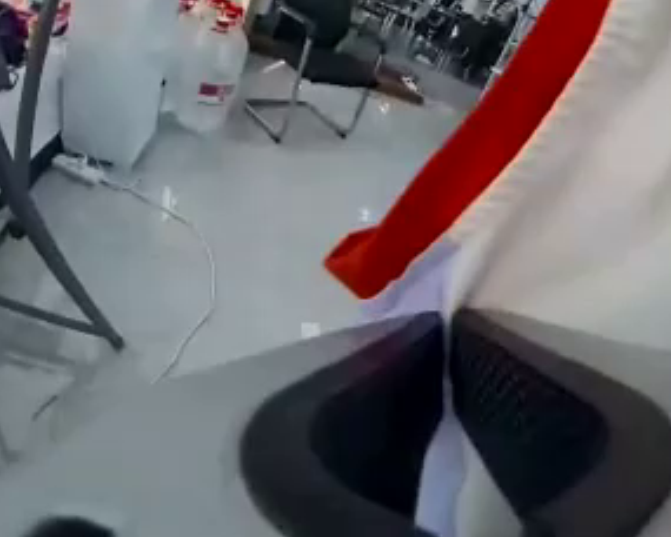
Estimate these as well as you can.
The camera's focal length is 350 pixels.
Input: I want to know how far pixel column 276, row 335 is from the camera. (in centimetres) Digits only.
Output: 103.6
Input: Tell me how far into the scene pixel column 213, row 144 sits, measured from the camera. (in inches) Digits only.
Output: 61.2
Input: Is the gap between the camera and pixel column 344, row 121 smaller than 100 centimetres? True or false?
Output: False
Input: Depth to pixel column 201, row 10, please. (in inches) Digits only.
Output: 54.0
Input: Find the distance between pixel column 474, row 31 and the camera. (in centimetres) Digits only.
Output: 371.8
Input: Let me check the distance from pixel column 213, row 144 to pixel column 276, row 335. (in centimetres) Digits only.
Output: 96.2
